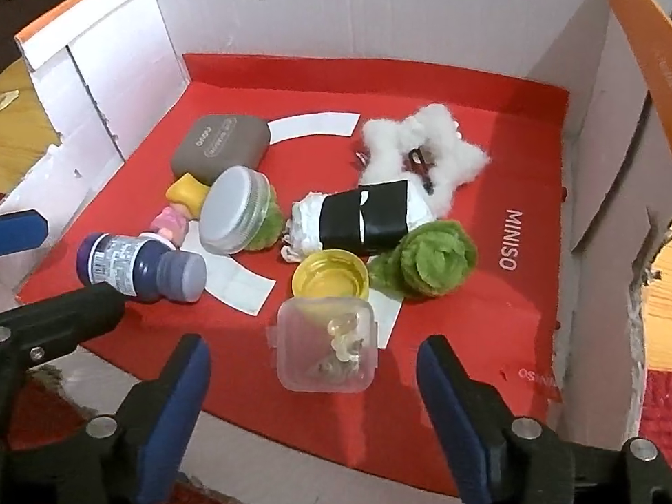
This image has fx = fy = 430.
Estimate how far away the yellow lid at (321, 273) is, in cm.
17.2
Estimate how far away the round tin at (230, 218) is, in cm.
19.4
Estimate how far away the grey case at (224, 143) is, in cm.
23.6
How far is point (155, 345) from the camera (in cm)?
17.0
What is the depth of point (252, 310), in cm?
17.6
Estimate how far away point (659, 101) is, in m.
0.09
